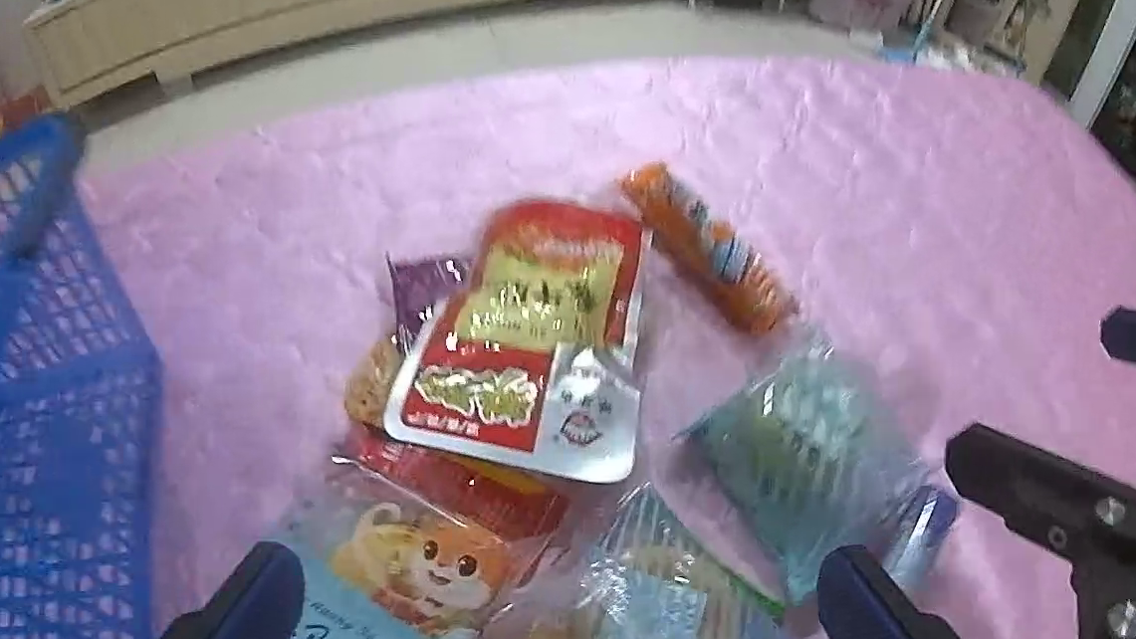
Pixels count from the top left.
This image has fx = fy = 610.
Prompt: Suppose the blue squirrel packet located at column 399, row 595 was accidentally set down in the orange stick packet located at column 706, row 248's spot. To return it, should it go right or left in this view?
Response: left

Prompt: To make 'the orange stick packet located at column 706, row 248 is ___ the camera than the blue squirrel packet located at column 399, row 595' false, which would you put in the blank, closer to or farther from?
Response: closer to

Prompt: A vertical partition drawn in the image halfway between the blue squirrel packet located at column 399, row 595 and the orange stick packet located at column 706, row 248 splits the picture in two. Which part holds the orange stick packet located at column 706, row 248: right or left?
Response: right

